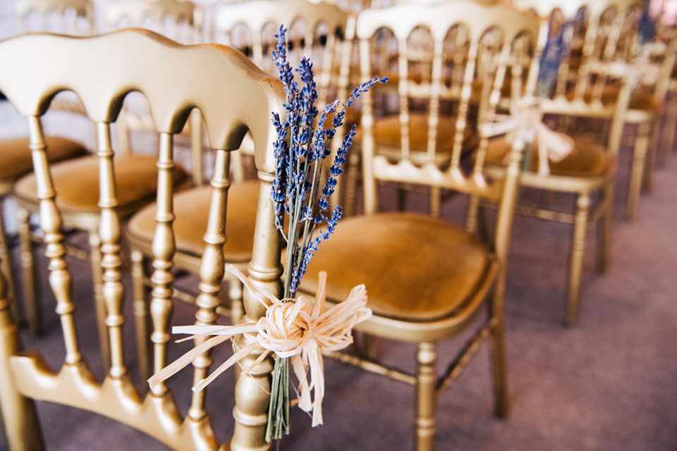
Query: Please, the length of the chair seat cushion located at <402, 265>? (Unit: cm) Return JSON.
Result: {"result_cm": 33.7}
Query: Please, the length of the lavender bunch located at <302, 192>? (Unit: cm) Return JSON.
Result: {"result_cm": 44.3}
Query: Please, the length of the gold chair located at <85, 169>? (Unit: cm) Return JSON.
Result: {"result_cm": 87.3}
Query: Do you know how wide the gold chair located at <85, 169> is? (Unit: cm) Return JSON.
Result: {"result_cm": 39.1}
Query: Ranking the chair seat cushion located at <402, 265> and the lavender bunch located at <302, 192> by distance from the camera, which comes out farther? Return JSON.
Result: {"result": "chair seat cushion"}
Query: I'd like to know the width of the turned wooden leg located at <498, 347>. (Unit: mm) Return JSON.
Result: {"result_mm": 28}
